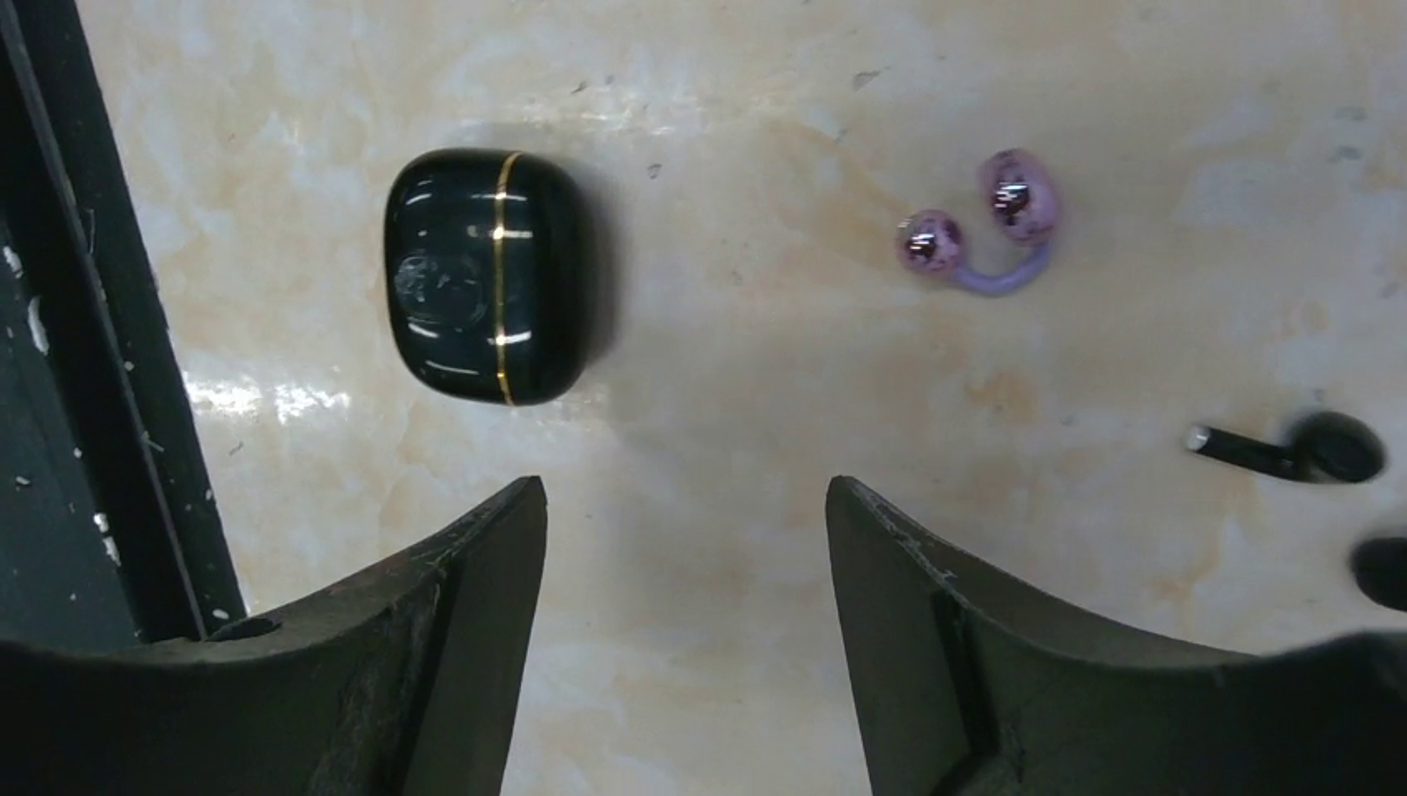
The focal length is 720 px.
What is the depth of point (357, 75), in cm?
15.7
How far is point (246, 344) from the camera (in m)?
0.184
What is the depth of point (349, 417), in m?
0.186
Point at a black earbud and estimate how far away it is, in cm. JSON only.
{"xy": [1336, 455], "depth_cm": 13.9}
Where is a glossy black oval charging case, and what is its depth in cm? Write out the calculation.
Location: (490, 269)
Endpoints: (489, 151), (489, 400)
Apparent size = 400 - 151 = 249 px
True size ≈ 5.1 cm
Depth = focal length · true size / apparent size = 720 · 5.1 / 249 = 14.7 cm
